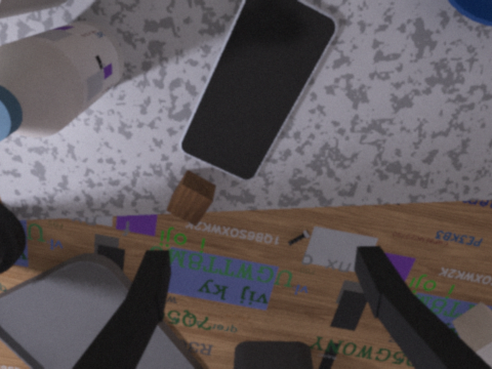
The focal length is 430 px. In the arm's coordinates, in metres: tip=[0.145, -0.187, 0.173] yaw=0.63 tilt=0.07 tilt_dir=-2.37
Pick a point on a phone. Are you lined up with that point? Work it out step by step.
Phone: pixel (256, 83)
Going straight down, the gripper lands at: (261, 84)
Offset right in the image ≈ -0.004 m
Offset up in the image ≈ 0.001 m
Image right, in the arm's axes = (cos(yaw), sin(yaw)) = (cos(0.63), sin(0.63)) = (0.808, 0.589)
Image up, in the arm's axes = (-sin(yaw), cos(yaw)) = (-0.589, 0.808)
Move = offset right × image right + offset up × image up = -0.004 × (0.808, 0.589) + 0.001 × (-0.589, 0.808) = (-0.004, -0.002) m
New position = tip + move = (0.145, -0.187) + (-0.004, -0.002) = (0.141, -0.189) m
Distance to move = √((-0.004)² + (-0.002)²) = 0.004 m
Lined up (within 0.02 m)? 0.004 < 0.02, so yes
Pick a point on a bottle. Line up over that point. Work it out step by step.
Bottle: pixel (40, 82)
Going straight down, the gripper lands at: (261, 84)
Offset right in the image ≈ -0.129 m
Offset up in the image ≈ 0.031 m
Image right, in the arm's axes = (cos(yaw), sin(yaw)) = (cos(0.63), sin(0.63)) = (0.808, 0.589)
Image up, in the arm's axes = (-sin(yaw), cos(yaw)) = (-0.589, 0.808)
Move = offset right × image right + offset up × image up = -0.129 × (0.808, 0.589) + 0.031 × (-0.589, 0.808) = (-0.122, -0.051) m
New position = tip + move = (0.145, -0.187) + (-0.122, -0.051) = (0.023, -0.238) m
Distance to move = √((-0.122)² + (-0.051)²) = 0.132 m
Already lined up (within 0.02 m)? 0.132 ≥ 0.02, so no
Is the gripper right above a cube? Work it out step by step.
Cube: pixel (192, 198)
Going straight down, the gripper lands at: (261, 84)
Offset right in the image ≈ -0.061 m
Offset up in the image ≈ -0.097 m
Image right, in the arm's axes = (cos(yaw), sin(yaw)) = (cos(0.63), sin(0.63)) = (0.808, 0.589)
Image up, in the arm's axes = (-sin(yaw), cos(yaw)) = (-0.589, 0.808)
Move = offset right × image right + offset up × image up = -0.061 × (0.808, 0.589) + (-0.097) × (-0.589, 0.808) = (0.008, -0.114) m
New position = tip + move = (0.145, -0.187) + (0.008, -0.114) = (0.153, -0.301) m
Distance to move = √(0.008² + (-0.114)²) = 0.114 m
Lined up (within 0.02 m)? 0.114 ≥ 0.02, so no
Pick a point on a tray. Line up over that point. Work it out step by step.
Tray: pixel (73, 316)
Going straight down, the gripper lands at: (261, 84)
Offset right in the image ≈ -0.214 m
Offset up in the image ≈ -0.271 m
Image right, in the arm's axes = (cos(yaw), sin(yaw)) = (cos(0.63), sin(0.63)) = (0.808, 0.589)
Image up, in the arm's axes = (-sin(yaw), cos(yaw)) = (-0.589, 0.808)
Move = offset right × image right + offset up × image up = -0.214 × (0.808, 0.589) + (-0.271) × (-0.589, 0.808) = (-0.013, -0.345) m
New position = tip + move = (0.145, -0.187) + (-0.013, -0.345) = (0.132, -0.532) m
Distance to move = √((-0.013)² + (-0.345)²) = 0.345 m
Already lined up (within 0.02 m)? 0.345 ≥ 0.02, so no
